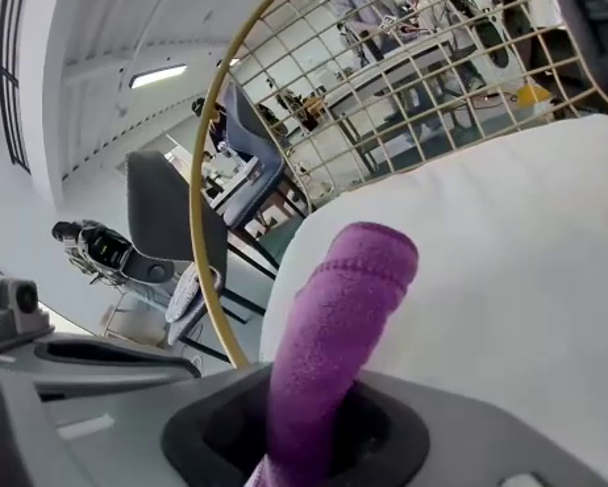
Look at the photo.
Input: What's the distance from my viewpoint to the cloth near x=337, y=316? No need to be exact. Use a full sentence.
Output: Seen from the camera, the cloth near x=337, y=316 lies at a depth of 7 centimetres.
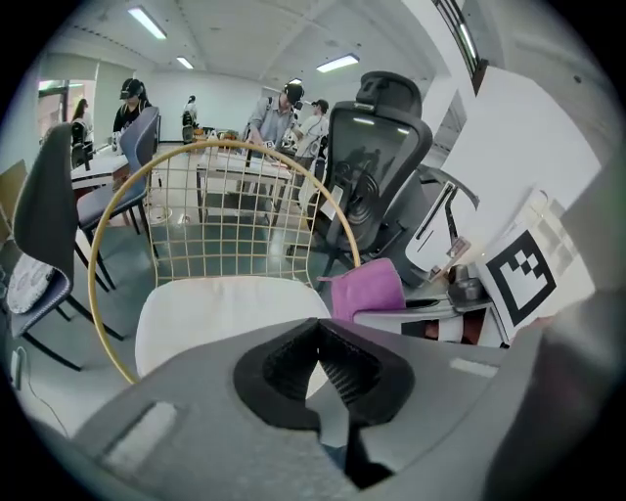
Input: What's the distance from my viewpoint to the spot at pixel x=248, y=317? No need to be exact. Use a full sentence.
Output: Seen from the camera, the spot at pixel x=248, y=317 lies at a depth of 28 centimetres.
